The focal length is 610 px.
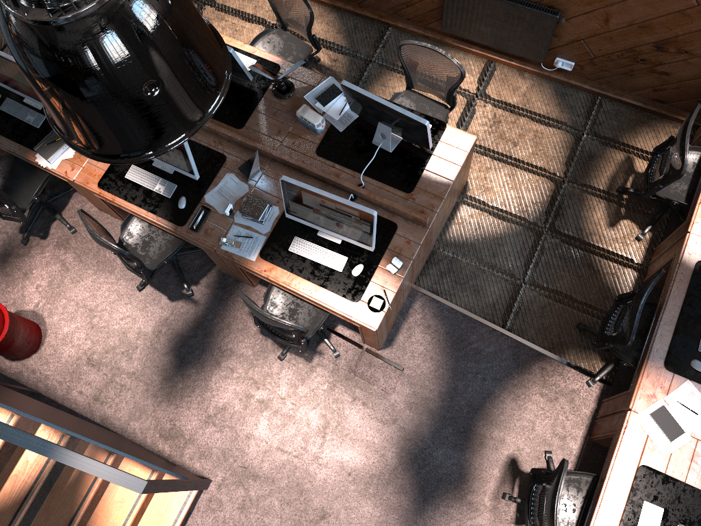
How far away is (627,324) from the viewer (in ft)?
13.5

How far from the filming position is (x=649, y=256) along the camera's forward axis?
200 inches

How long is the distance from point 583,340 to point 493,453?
1.17m

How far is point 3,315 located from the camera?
4.76 metres

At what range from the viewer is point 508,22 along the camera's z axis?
526 cm

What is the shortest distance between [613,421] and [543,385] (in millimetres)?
663

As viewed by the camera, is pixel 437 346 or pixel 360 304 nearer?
pixel 360 304

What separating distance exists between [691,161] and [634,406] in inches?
82.9

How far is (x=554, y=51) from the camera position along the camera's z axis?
544 cm

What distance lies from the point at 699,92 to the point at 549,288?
2.10 m

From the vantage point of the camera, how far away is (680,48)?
481cm

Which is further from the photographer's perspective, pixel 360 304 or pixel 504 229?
pixel 504 229

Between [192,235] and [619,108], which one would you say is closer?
[192,235]

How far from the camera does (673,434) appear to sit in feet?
12.8

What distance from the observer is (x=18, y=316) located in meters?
5.03

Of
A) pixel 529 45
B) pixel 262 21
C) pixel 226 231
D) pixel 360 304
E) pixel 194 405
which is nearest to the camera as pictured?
pixel 360 304

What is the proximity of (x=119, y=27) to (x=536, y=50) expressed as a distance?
499 centimetres

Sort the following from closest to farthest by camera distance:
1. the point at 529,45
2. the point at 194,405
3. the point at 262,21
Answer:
the point at 194,405 < the point at 529,45 < the point at 262,21

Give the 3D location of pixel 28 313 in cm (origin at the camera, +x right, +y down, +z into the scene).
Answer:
(-283, 44, 533)

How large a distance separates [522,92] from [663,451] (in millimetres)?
3345

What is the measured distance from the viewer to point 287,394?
16.1 ft

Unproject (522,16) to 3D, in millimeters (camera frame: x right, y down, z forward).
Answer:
(1452, -2082, 5121)

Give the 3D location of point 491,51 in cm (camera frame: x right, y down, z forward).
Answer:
(134, -201, 575)
